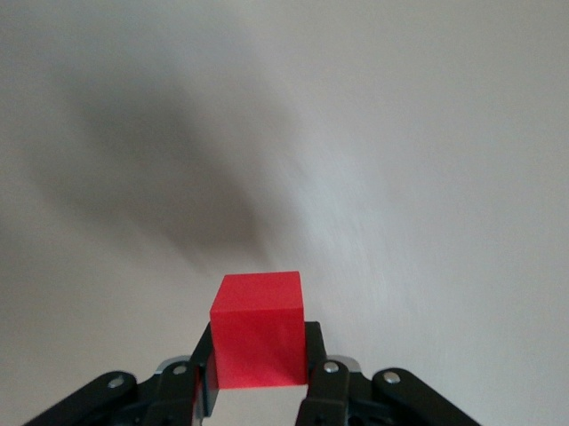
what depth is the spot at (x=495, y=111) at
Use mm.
It's roughly 212 millimeters from the lens.
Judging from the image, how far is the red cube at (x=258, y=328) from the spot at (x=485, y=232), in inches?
The distance is about 7.0 inches.
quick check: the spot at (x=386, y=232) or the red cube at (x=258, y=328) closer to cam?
I'd say the red cube at (x=258, y=328).
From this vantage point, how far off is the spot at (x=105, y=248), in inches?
Looks like 8.5 inches.
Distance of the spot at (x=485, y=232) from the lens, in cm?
About 22.7 centimeters.
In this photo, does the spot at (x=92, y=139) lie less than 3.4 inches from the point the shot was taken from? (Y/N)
N.
